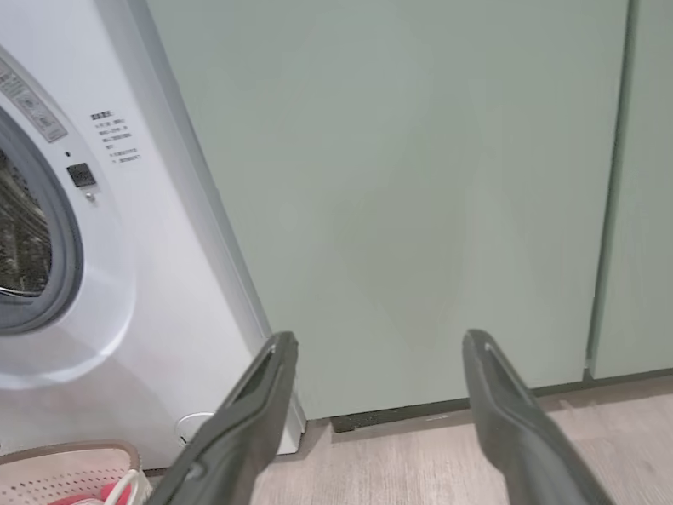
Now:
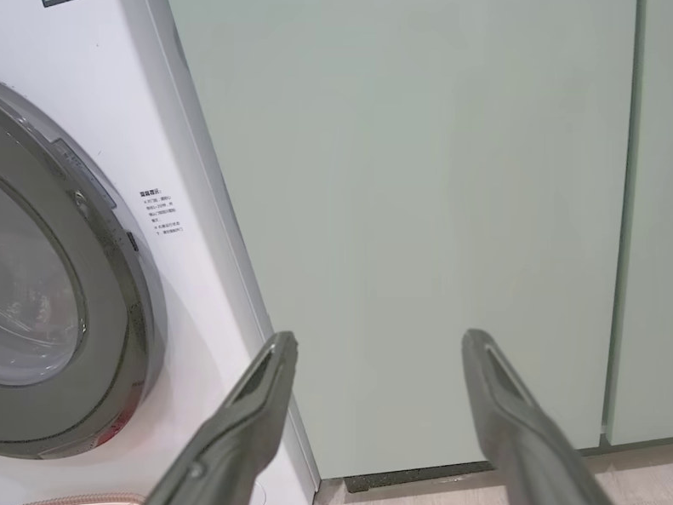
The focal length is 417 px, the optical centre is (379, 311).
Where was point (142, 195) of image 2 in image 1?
[93, 118]
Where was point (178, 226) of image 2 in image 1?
[135, 153]
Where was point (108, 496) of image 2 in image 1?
[91, 443]
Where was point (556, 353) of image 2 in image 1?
[542, 287]
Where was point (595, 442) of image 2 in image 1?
[578, 376]
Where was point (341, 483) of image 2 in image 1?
[327, 423]
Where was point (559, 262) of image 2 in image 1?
[547, 189]
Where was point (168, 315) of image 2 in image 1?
[134, 254]
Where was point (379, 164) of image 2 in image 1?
[353, 79]
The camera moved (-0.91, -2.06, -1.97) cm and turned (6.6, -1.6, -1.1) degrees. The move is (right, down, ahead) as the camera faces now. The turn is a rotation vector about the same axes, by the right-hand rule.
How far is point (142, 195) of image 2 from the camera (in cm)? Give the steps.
Match in image 1: (93, 118)
Lens distortion: too large to triangulate
Estimated depth ≈ 43.0 cm
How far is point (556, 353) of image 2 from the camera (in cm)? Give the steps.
Match in image 1: (542, 287)
Lens distortion: small
With the camera's turn undone = (542, 287) rotated by (-6.6, 1.6, 1.1) degrees = (556, 338)
Parallax in y = 338 - 353 = -15 px
Pixels from centre = 338 - 311 = 27 px
Depth = (focal length × move down - pixels from centre × move ahead) / parallax = (417 × (-2.06) - 27 × (-1.97)) / (-15) = (-859.02 - (-53.19)) / (-15) = -805.83 / (-15) = 53.7 cm
